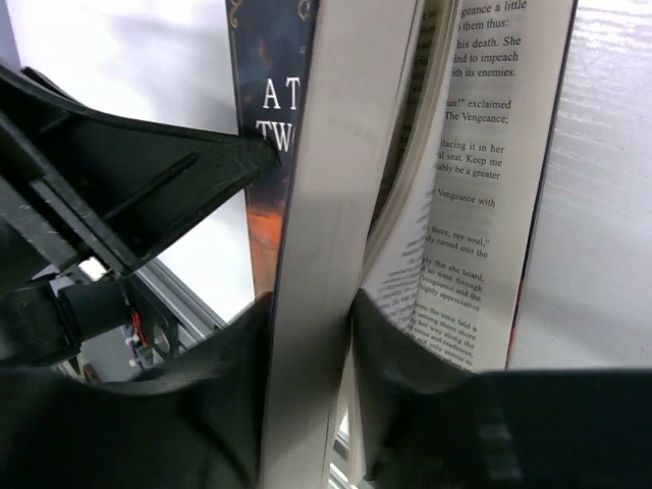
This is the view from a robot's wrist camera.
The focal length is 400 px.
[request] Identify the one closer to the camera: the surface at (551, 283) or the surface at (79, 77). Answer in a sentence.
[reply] Of the two, the surface at (551, 283) and the surface at (79, 77), the one nearest the camera is the surface at (551, 283).
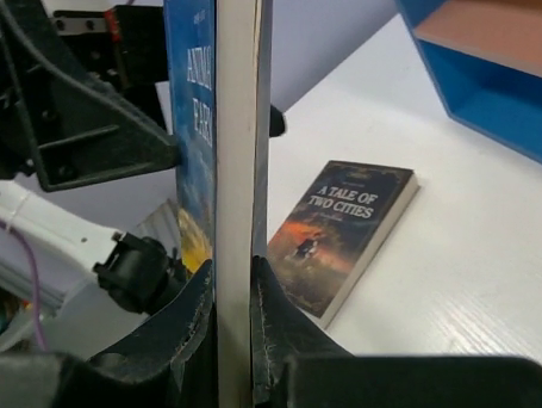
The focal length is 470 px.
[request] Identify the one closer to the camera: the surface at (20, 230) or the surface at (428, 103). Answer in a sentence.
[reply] Of the two, the surface at (20, 230) and the surface at (428, 103), the one nearest the camera is the surface at (20, 230).
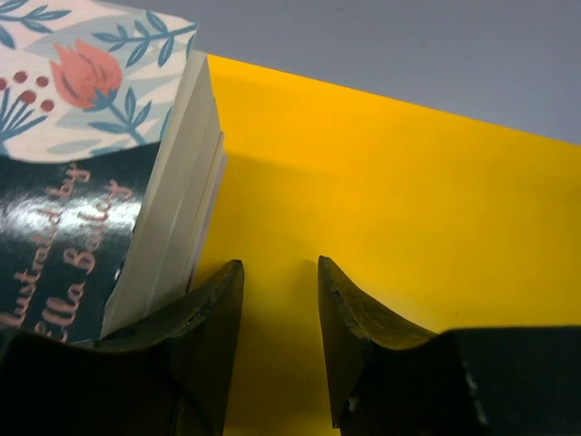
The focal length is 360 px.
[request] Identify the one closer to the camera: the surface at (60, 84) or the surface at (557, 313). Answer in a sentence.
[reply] Of the two, the surface at (60, 84) and the surface at (557, 313), the one nearest the camera is the surface at (60, 84).
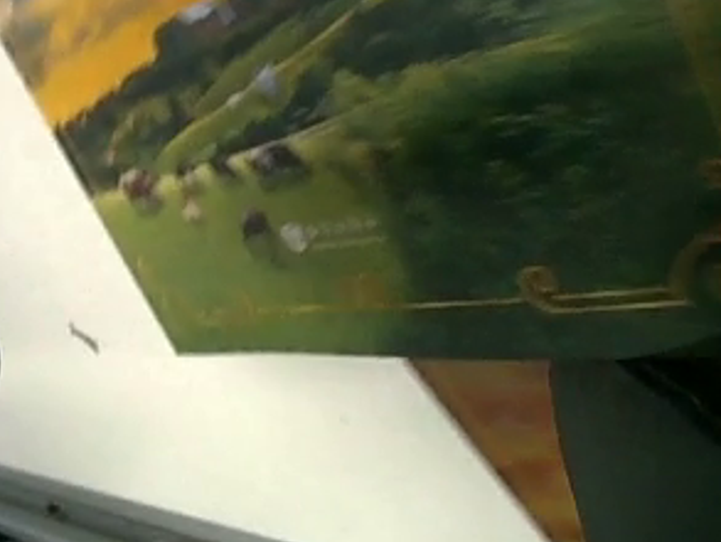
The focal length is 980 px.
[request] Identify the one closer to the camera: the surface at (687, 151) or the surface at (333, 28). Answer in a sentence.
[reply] Of the two, the surface at (687, 151) and the surface at (333, 28), the one nearest the camera is the surface at (687, 151).
